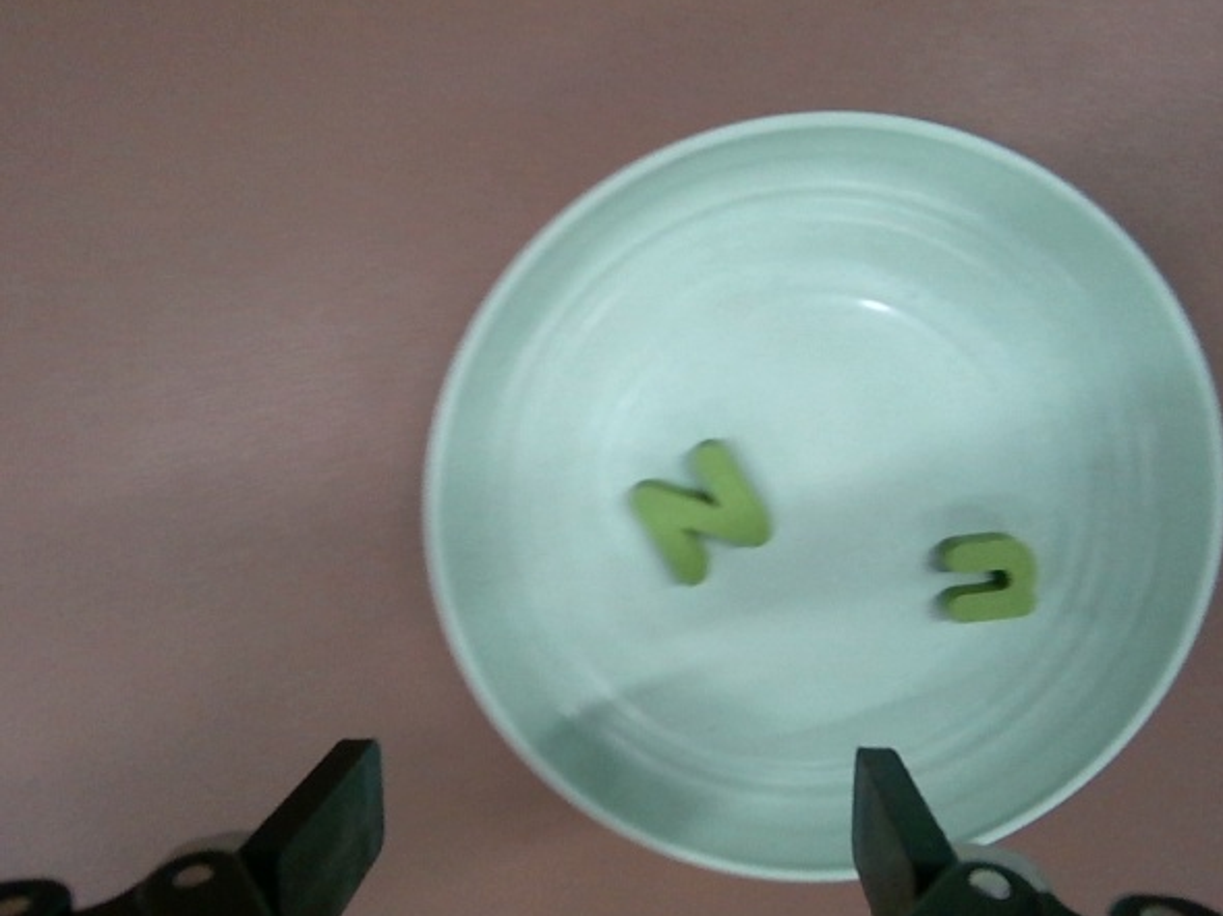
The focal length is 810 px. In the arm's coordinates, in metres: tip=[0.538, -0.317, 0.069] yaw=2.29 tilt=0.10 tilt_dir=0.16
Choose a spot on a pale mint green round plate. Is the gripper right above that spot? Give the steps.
Pale mint green round plate: at (448, 494)
Spot straight below the gripper: (646, 655)
Gap right in the picture ~ -0.047 m
Gap up in the picture ~ 0.052 m
Picture right, in the arm's axes = (cos(yaw), sin(yaw)) = (cos(2.29), sin(2.29)) = (-0.659, 0.752)
Picture up, in the arm's axes = (-sin(yaw), cos(yaw)) = (-0.752, -0.659)
Move = gap right * picture right + gap up * picture up = -0.047 * (-0.659, 0.752) + 0.052 * (-0.752, -0.659) = (-0.008, -0.070) m
Target = tip + move = (0.538, -0.317) + (-0.008, -0.070) = (0.530, -0.387) m
Length of the move = sqrt((-0.008)**2 + (-0.070)**2) = 0.070 m
Lined up (within 0.02 m)? 0.070 >= 0.02, so no
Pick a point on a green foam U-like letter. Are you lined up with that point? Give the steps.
Green foam U-like letter: at (1018, 579)
Spot straight below the gripper: (646, 655)
Gap right in the picture ~ 0.103 m
Gap up in the picture ~ 0.025 m
Picture right, in the arm's axes = (cos(yaw), sin(yaw)) = (cos(2.29), sin(2.29)) = (-0.659, 0.752)
Picture up, in the arm's axes = (-sin(yaw), cos(yaw)) = (-0.752, -0.659)
Move = gap right * picture right + gap up * picture up = 0.103 * (-0.659, 0.752) + 0.025 * (-0.752, -0.659) = (-0.087, 0.061) m
Target = tip + move = (0.538, -0.317) + (-0.087, 0.061) = (0.451, -0.256) m
Length of the move = sqrt((-0.087)**2 + 0.061**2) = 0.106 m
Lined up (within 0.02 m)? 0.106 >= 0.02, so no
